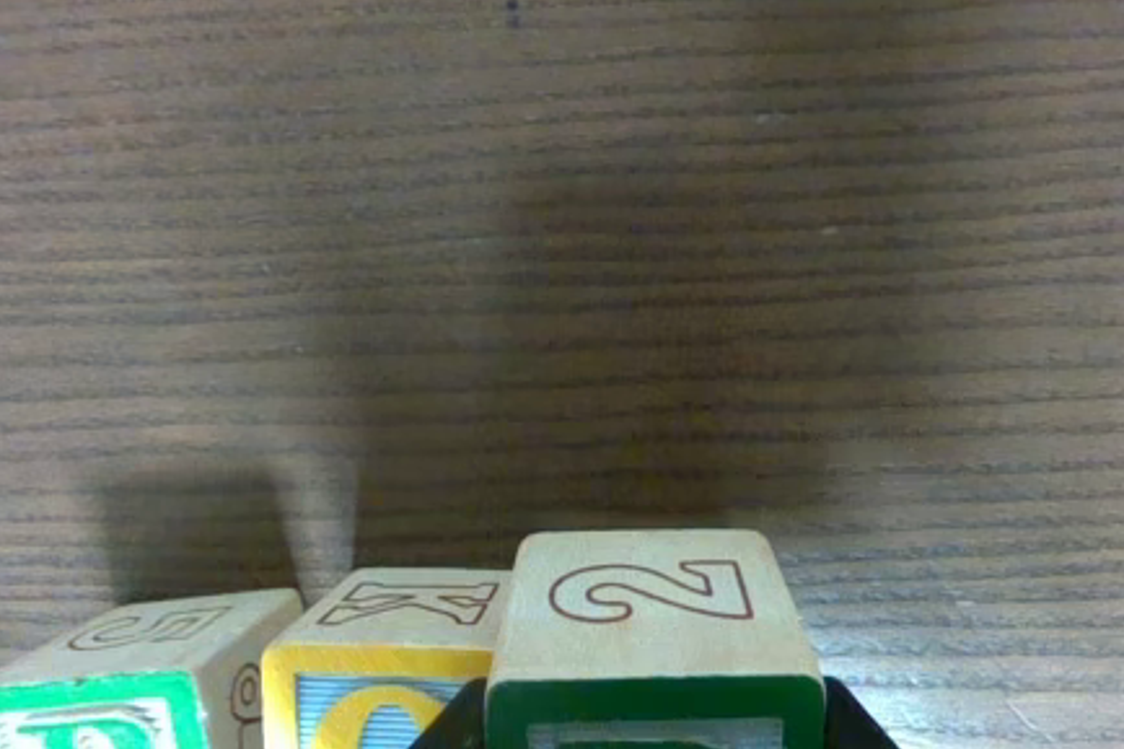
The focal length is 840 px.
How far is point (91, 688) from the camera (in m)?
0.10
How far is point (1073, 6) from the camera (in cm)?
11.4
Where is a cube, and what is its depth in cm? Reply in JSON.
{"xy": [382, 651], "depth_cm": 9.7}
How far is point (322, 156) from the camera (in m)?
0.12
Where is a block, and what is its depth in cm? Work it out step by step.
Position in the image: (659, 680)
Edge pixels: (488, 715), (822, 715)
Size in the image = 822 − 488 = 334 px
Physical size ≈ 2.9 cm
Distance from the camera = focal length × physical size ÷ size in the image = 840 × 2.9 ÷ 334 = 7.3 cm
